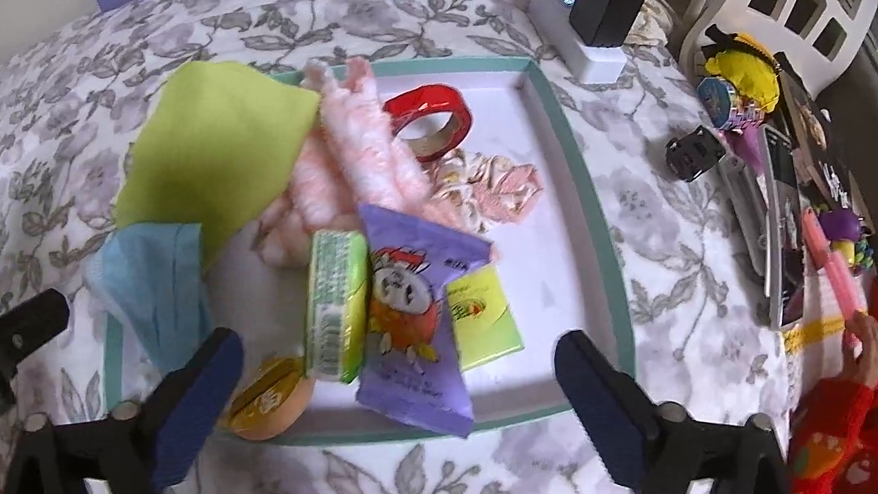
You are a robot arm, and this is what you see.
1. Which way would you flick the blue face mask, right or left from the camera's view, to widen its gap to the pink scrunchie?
left
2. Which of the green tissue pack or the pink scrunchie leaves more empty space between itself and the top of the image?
the green tissue pack
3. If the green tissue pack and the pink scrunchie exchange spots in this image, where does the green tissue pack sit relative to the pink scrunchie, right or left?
right
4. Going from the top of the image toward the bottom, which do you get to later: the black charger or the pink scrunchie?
the pink scrunchie
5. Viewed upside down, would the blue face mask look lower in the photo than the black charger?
no
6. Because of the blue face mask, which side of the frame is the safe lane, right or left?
right
